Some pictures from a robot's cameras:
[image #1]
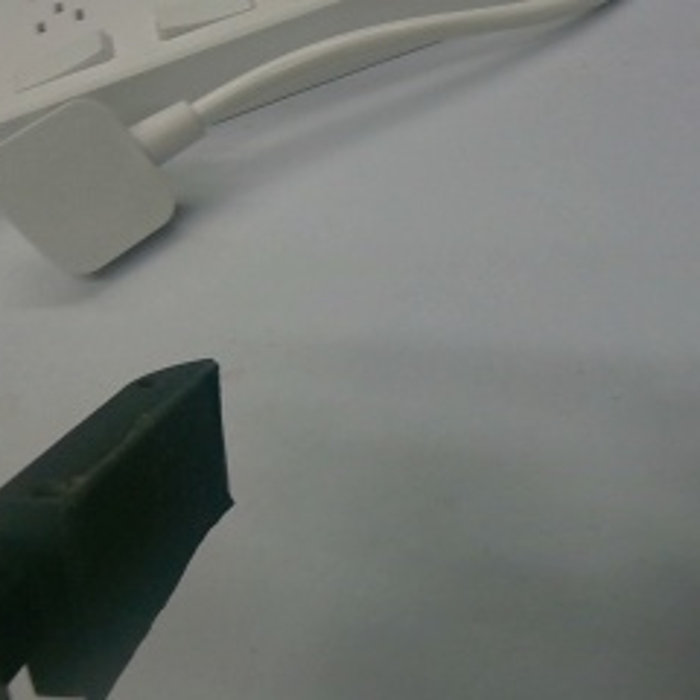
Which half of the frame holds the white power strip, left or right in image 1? left
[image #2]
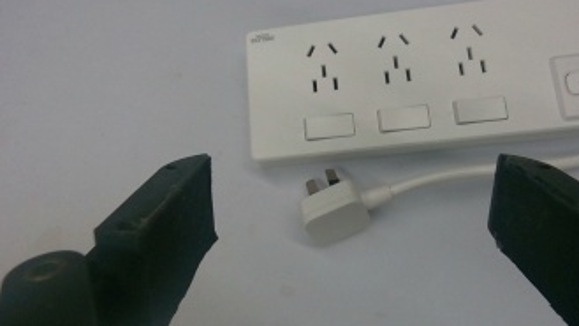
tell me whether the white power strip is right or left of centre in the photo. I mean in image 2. right
